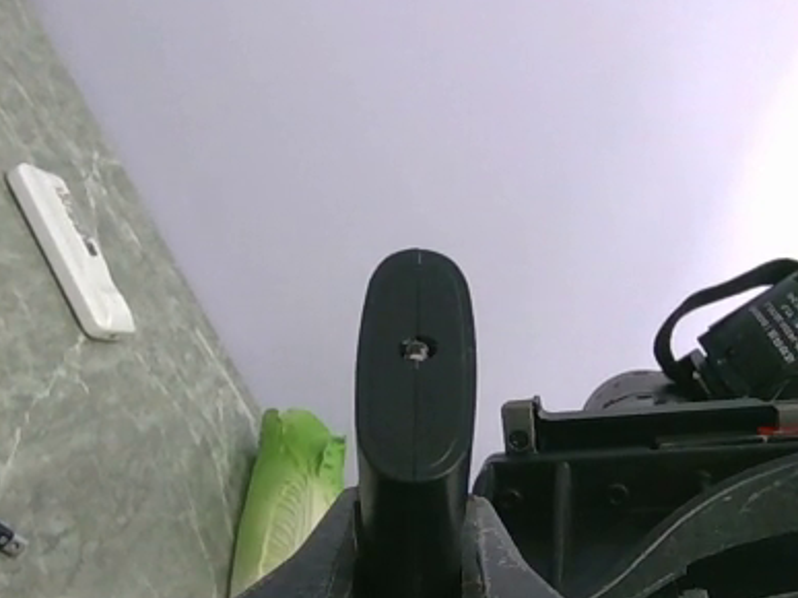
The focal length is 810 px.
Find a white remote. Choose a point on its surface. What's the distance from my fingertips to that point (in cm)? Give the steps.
Where the fingertips would meet: pixel (425, 511), depth ≈ 14.9 cm
White remote: pixel (40, 192), depth ≈ 55.4 cm
Forward = object depth - fingertip depth = 55.4 - 14.9 = 40.5 cm
Right of the fingertips ≈ -28.2 cm
Down from the fingertips ≈ -17.2 cm
Total distance = √(forward² + right² + down²) = √(40.5² + (-28.2)² + (-17.2)²) = 52.3 cm
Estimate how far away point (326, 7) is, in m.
0.762
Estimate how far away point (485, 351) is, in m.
0.799
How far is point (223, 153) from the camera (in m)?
0.789
